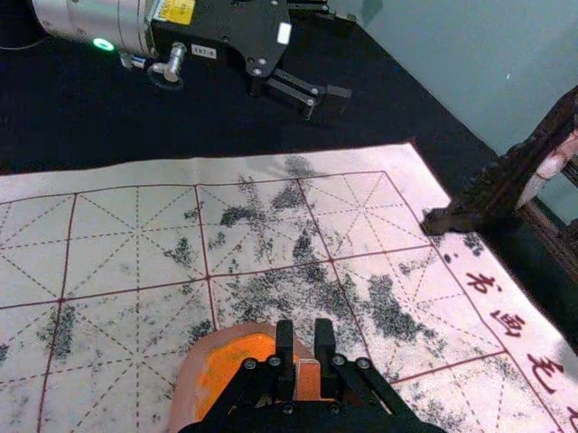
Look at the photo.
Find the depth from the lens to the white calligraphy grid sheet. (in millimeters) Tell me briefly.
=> Looks like 253 mm.
